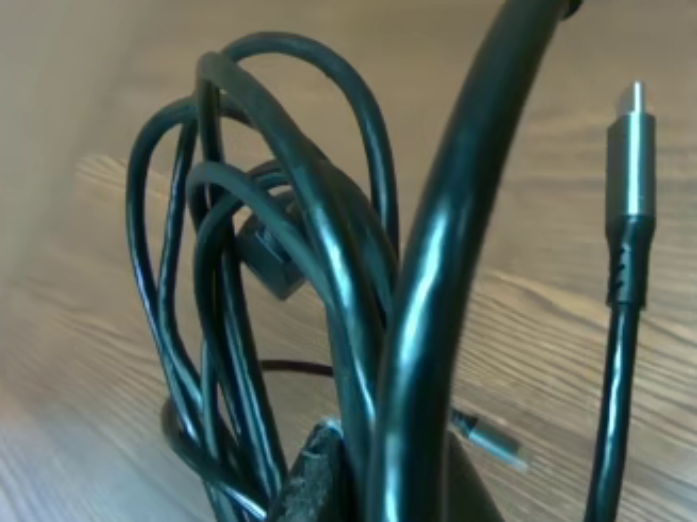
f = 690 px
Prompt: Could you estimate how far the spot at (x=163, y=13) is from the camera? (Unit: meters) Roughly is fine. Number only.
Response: 0.94

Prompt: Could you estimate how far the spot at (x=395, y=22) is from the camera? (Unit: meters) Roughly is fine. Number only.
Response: 0.61

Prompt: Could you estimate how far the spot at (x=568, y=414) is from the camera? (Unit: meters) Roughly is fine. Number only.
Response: 0.38

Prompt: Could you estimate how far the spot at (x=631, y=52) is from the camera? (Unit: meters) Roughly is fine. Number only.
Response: 0.43

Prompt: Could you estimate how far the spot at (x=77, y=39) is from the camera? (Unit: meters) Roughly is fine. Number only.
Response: 0.90

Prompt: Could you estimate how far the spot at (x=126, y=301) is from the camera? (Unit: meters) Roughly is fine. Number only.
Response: 0.72

